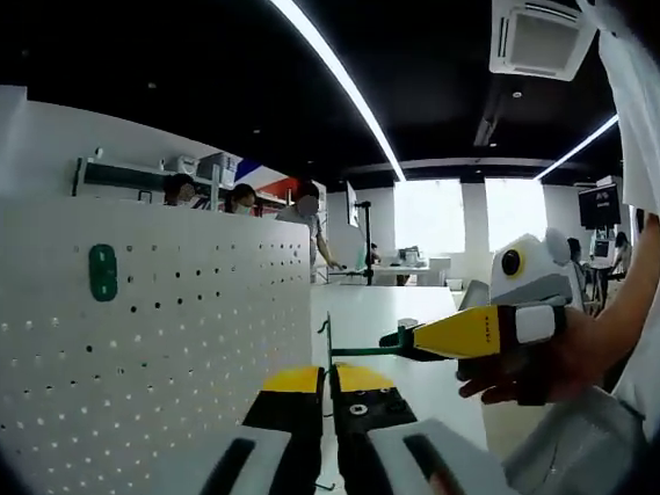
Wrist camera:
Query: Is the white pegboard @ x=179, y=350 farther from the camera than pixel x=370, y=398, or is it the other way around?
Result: the white pegboard @ x=179, y=350
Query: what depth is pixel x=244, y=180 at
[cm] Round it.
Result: 379 cm
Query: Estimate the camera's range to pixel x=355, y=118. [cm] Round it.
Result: 327 cm
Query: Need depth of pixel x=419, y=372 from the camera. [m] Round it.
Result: 0.56 m
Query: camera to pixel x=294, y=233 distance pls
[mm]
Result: 399 mm
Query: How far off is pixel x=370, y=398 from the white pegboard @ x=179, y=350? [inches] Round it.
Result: 8 in
